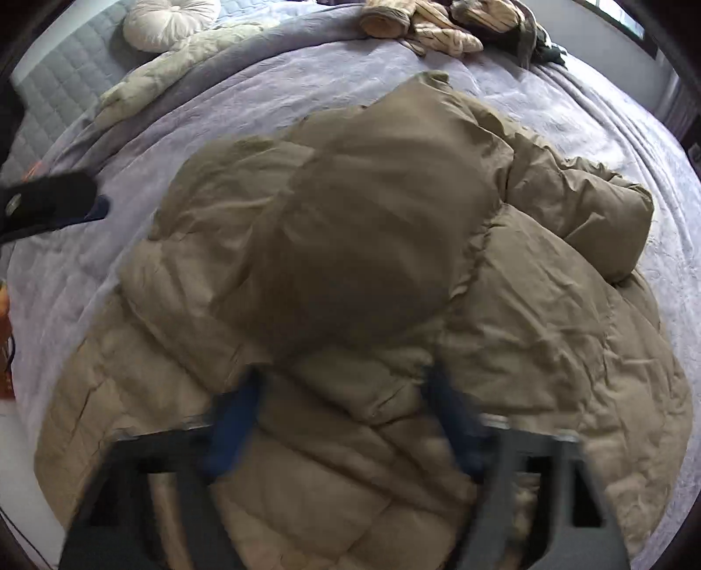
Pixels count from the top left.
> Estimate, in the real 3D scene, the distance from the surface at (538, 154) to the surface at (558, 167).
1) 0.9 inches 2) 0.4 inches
1
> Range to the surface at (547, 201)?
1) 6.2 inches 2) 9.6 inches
1
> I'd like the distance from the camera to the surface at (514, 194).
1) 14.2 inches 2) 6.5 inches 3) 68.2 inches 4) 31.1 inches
2
